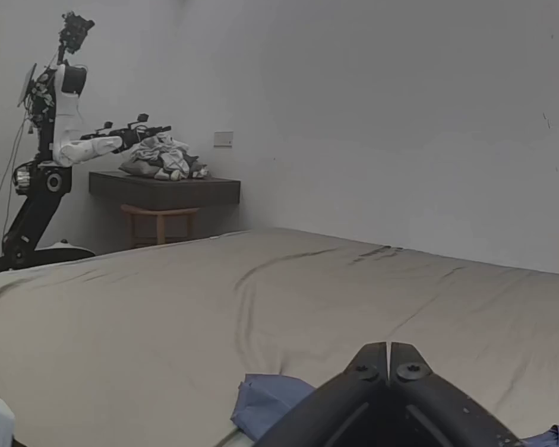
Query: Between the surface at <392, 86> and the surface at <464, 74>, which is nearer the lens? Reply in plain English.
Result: Comparing the surface at <464, 74> and the surface at <392, 86>, the smaller distance from the camera belongs to the surface at <464, 74>.
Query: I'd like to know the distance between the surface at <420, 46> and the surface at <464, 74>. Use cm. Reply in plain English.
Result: The surface at <420, 46> and the surface at <464, 74> are 25.7cm apart.
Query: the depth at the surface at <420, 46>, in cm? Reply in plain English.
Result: The range from the camera to the surface at <420, 46> is 129.0cm.
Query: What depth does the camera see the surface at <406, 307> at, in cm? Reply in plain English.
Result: The estimated depth of the surface at <406, 307> from the camera is 83.8cm.
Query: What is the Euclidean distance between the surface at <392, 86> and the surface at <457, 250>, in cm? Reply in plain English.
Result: The distance from the surface at <392, 86> to the surface at <457, 250> is 80.6cm.
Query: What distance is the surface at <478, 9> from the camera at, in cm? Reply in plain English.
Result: The camera is separated from the surface at <478, 9> by 109.7cm.
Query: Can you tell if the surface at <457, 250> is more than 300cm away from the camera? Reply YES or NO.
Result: NO
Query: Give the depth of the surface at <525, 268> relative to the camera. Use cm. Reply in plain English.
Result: Along the camera's viewing axis, the surface at <525, 268> is 110.7cm out.
